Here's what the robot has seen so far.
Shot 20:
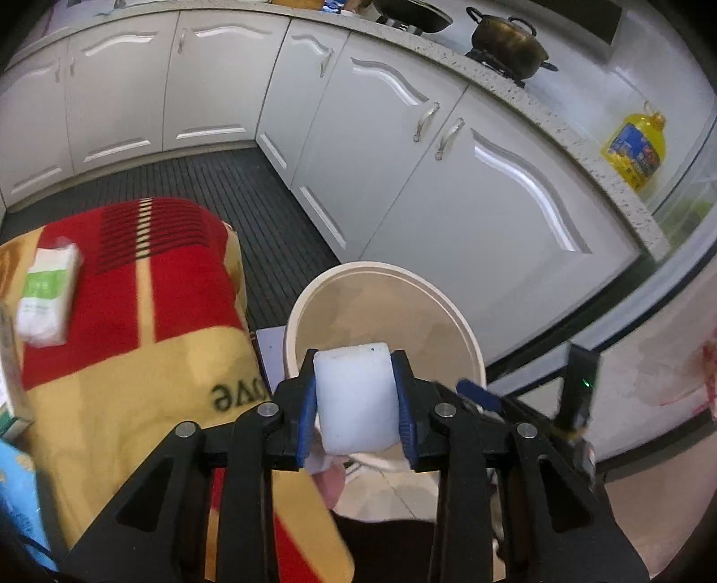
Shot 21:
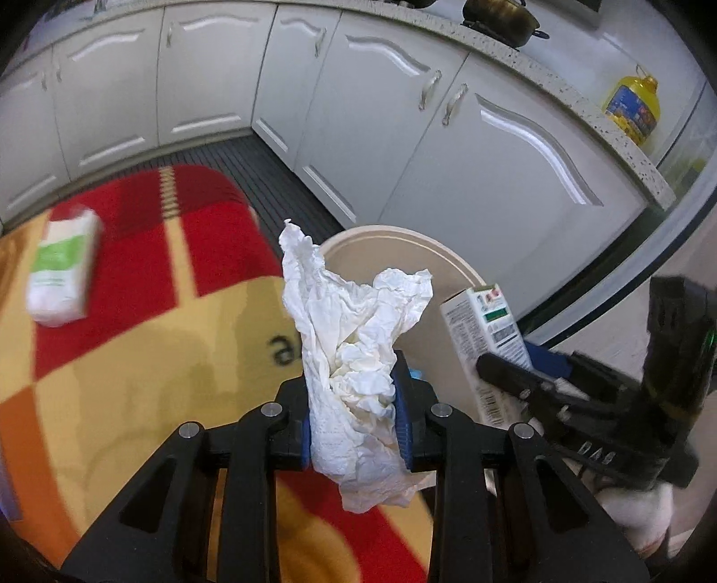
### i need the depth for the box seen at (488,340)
15.5 cm

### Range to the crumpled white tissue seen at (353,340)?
11.2 cm

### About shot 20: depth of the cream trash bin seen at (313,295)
32.2 cm

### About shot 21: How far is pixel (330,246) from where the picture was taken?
29.6 cm

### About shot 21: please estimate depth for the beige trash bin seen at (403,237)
35.7 cm

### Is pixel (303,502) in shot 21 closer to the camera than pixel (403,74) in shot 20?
yes

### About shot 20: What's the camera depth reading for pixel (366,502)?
54.1 cm

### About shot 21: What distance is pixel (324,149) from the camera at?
81.6 cm

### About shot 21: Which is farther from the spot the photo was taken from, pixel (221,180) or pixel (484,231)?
pixel (484,231)

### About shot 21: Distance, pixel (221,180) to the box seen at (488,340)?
25.0 cm

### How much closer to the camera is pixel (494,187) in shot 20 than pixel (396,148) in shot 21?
16.9 cm

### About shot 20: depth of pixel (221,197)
94.4 cm

